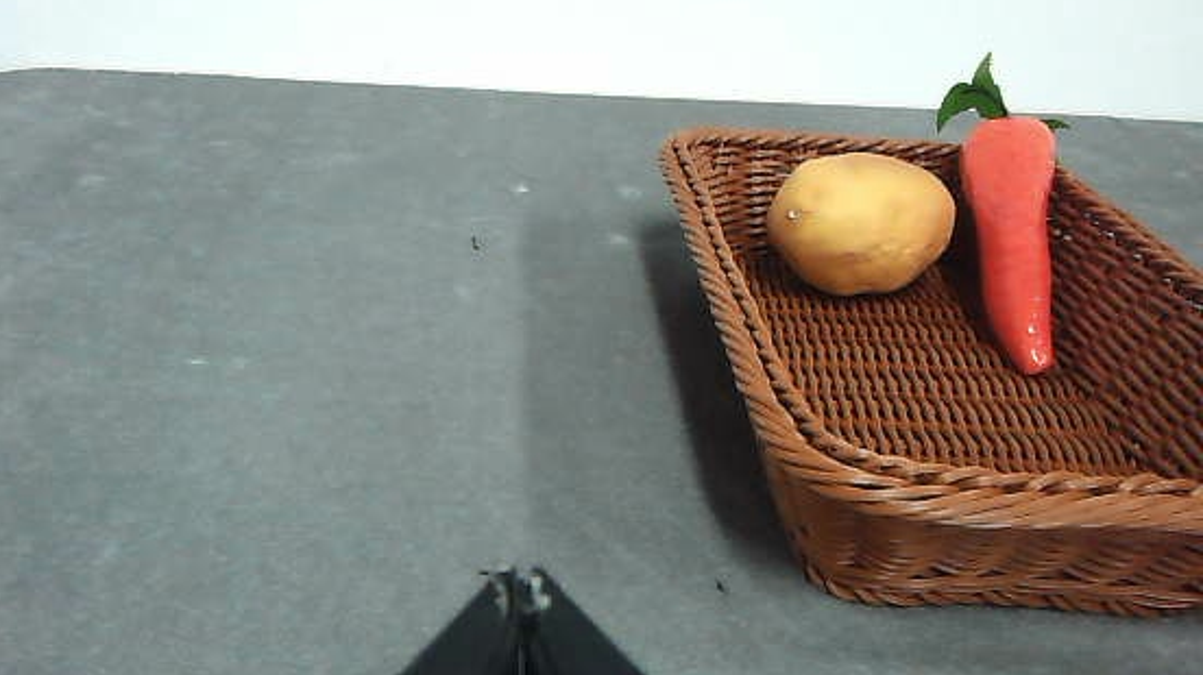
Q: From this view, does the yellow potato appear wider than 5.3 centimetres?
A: yes
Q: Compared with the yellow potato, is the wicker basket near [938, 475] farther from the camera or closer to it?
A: closer
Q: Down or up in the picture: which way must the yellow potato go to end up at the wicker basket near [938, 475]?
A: down
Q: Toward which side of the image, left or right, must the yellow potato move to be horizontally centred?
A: left
